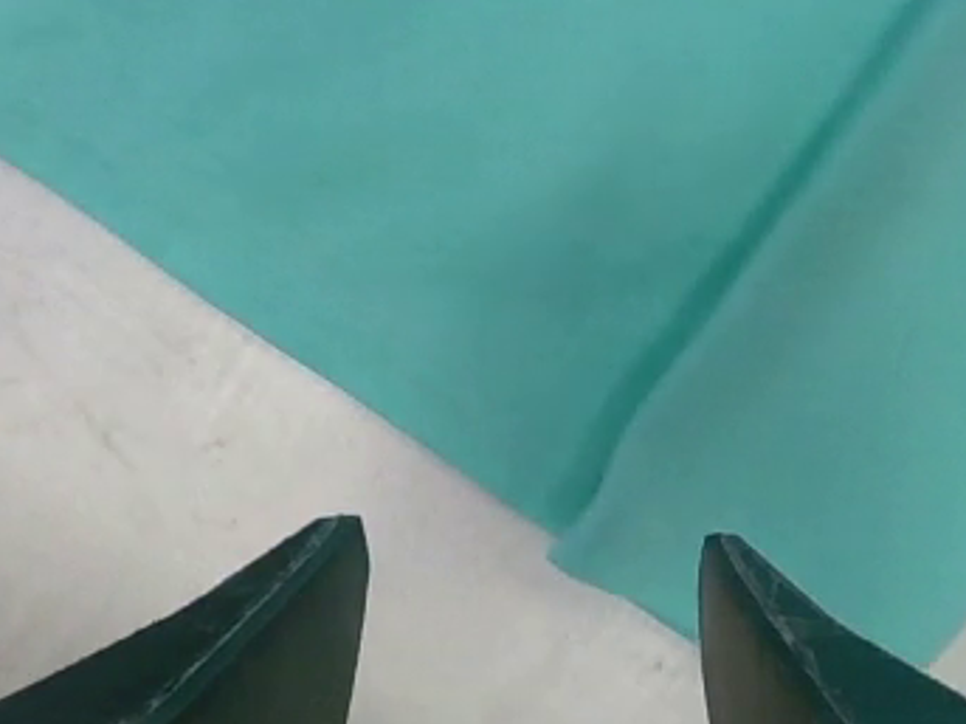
What lateral correction lines the TCP up with the cloth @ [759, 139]? Use centimetres. No need to be exact. Tell me briefly.
Answer: Something like 4 cm right.
Give me the range from the camera to the cloth. Use centimetres. No need to be exact. Answer in a sentence.
Answer: The camera is 23 cm from the cloth.
